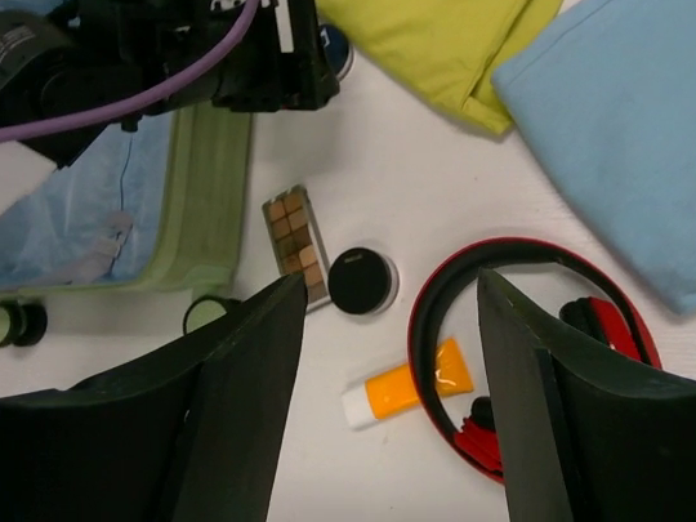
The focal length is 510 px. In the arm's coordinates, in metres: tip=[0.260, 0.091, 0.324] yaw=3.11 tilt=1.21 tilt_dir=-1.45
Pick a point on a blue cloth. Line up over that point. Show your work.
Blue cloth: pixel (677, 123)
Spot straight below the gripper: (548, 342)
Offset right in the image ≈ 0.117 m
Offset up in the image ≈ 0.154 m
Image right, in the arm's axes = (cos(yaw), sin(yaw)) = (cos(3.11), sin(3.11)) = (-1.000, 0.032)
Image up, in the arm's axes = (-sin(yaw), cos(yaw)) = (-0.032, -1.000)
Move = offset right · image right + offset up · image up = 0.117 · (-1.000, 0.032) + 0.154 · (-0.032, -1.000) = (-0.122, -0.150) m
New position = tip + move = (0.260, 0.091) + (-0.122, -0.150) = (0.138, -0.059) m
Length of the move = √((-0.122)² + (-0.150)²) = 0.193 m
Lined up before the move (within 0.02 m)? 0.193 ≥ 0.02, so no
